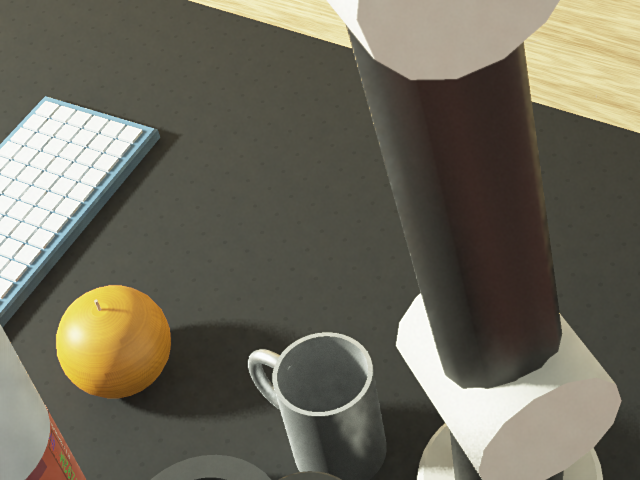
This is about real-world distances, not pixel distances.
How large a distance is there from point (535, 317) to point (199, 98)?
58.6 centimetres

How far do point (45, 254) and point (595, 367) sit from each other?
512mm

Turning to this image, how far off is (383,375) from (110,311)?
0.670ft

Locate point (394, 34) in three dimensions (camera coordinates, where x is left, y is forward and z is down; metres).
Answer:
(-0.026, 0.418, -0.071)

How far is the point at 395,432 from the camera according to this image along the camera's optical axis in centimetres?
85.4

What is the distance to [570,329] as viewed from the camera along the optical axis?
680 mm

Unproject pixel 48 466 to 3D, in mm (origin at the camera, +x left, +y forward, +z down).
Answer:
(158, 703, 132)

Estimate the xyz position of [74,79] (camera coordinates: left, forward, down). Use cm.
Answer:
(23.8, 116.5, -15.5)

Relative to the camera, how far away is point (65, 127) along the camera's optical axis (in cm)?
109.4

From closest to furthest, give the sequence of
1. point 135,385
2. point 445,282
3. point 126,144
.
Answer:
point 445,282
point 135,385
point 126,144

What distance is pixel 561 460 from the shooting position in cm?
68.7

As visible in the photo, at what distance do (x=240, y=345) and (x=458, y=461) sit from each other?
0.242 m

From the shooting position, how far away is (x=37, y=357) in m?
0.943

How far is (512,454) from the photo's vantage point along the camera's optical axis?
0.658m

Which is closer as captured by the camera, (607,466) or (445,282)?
(445,282)

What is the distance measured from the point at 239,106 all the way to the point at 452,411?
51.3 centimetres

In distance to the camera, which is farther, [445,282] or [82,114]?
[82,114]

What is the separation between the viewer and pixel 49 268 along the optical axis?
999mm

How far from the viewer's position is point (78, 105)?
1.138m

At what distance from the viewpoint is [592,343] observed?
88.1 cm

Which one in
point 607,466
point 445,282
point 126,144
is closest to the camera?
point 445,282

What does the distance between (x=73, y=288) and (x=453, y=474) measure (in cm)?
36.9
